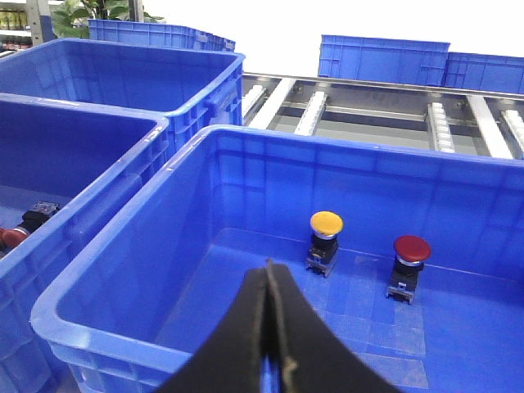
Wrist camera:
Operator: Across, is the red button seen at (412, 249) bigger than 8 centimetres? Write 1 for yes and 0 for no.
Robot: 0
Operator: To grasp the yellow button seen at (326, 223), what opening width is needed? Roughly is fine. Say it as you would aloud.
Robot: Four centimetres.
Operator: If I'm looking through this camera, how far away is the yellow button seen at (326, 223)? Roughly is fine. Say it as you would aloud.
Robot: Forty-eight centimetres.
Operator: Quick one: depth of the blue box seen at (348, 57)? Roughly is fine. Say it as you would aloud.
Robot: One hundred forty-nine centimetres.
